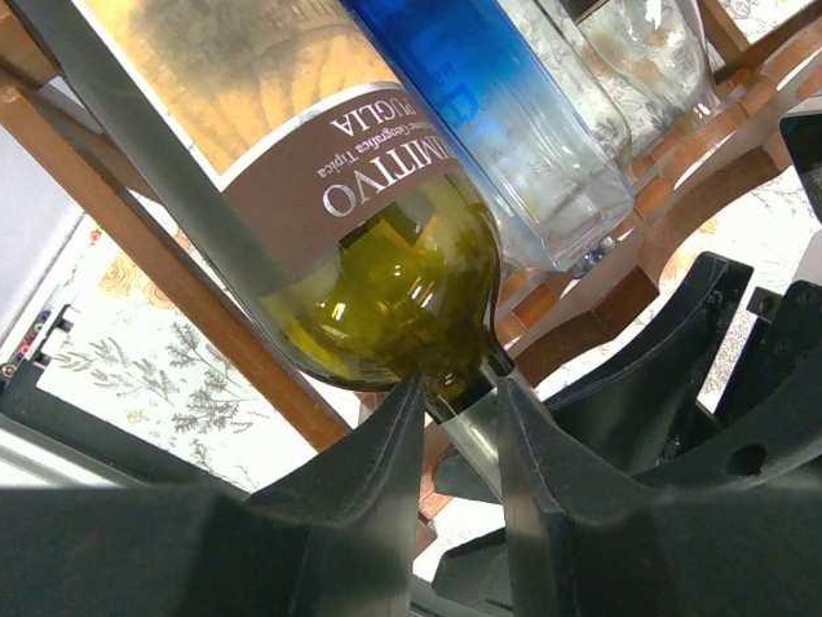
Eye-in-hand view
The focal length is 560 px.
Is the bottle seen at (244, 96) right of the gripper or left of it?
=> left
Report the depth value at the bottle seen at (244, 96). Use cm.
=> 12.4 cm
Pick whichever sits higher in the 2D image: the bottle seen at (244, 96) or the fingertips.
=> the bottle seen at (244, 96)
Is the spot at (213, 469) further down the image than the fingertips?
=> yes
